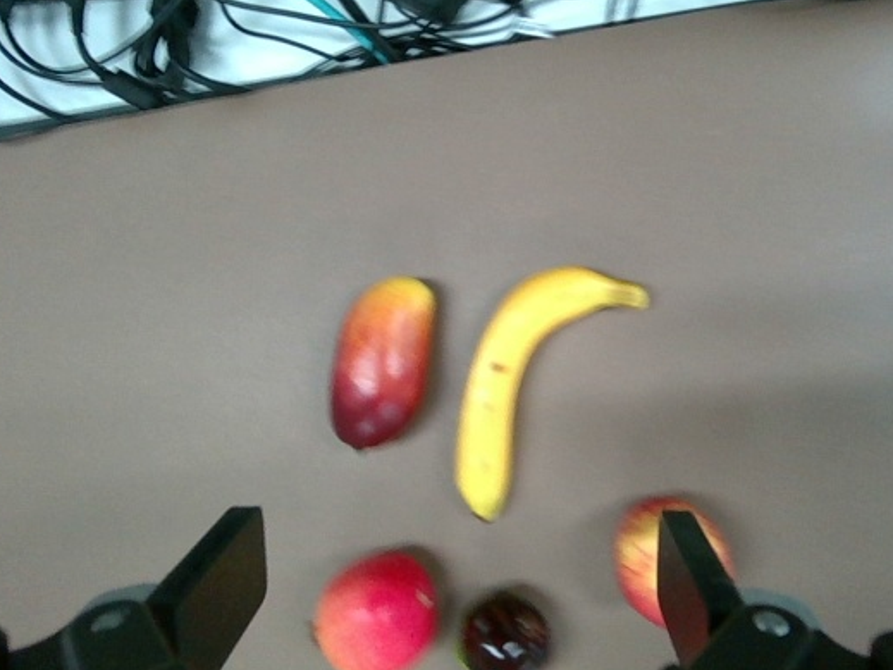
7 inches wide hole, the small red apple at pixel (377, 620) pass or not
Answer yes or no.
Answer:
Yes
